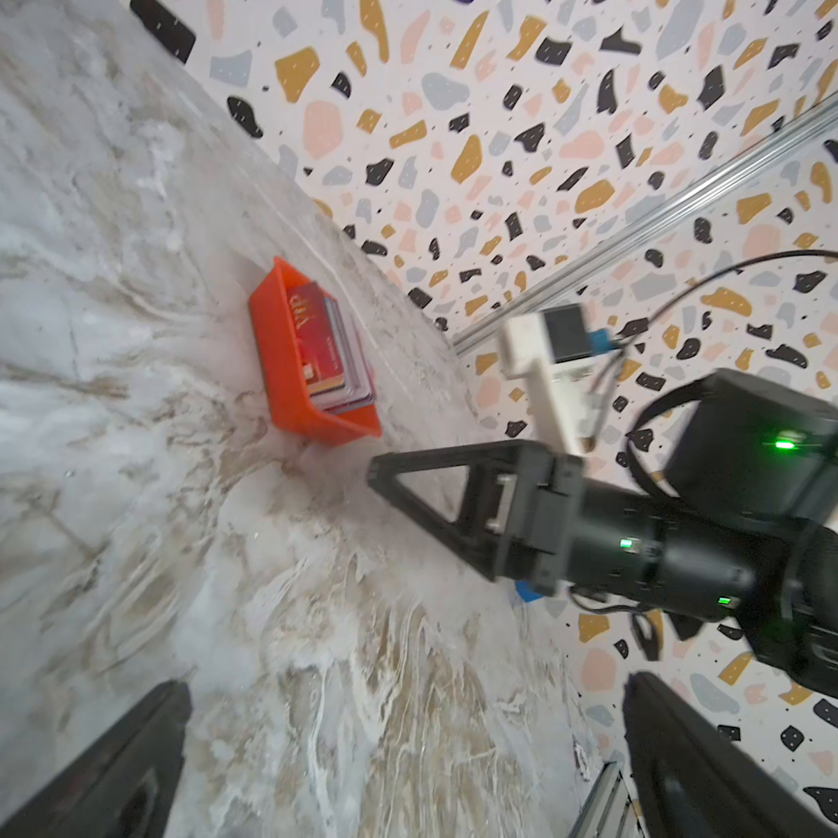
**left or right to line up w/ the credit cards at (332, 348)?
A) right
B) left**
B) left

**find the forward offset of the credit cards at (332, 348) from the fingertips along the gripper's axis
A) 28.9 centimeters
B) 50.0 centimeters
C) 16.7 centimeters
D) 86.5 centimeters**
A) 28.9 centimeters

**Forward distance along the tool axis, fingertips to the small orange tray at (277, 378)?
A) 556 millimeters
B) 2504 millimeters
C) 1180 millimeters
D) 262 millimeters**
D) 262 millimeters

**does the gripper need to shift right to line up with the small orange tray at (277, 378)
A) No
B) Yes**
A) No

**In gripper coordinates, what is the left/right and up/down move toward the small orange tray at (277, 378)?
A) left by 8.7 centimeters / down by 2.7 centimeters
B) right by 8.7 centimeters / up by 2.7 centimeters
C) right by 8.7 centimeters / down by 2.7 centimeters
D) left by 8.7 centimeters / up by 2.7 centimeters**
A) left by 8.7 centimeters / down by 2.7 centimeters

